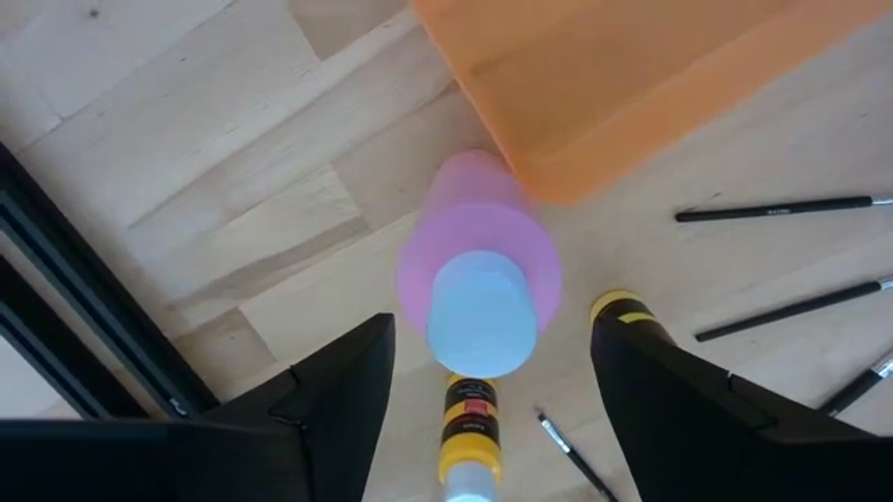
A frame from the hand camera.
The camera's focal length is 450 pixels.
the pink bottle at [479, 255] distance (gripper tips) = 2.0 centimetres
